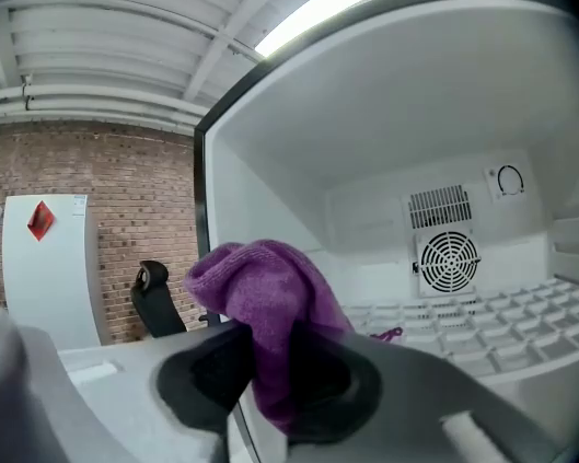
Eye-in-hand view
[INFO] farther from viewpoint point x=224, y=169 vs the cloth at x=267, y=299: Point x=224, y=169.
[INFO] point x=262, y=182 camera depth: 15.6 cm.
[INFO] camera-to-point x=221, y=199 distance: 11.7 cm.
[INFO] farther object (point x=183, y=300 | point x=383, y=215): Point x=183, y=300.
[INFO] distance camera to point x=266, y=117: 10.3 cm.
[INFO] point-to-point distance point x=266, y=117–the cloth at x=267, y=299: 11.8 cm.
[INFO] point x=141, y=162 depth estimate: 109.8 cm.
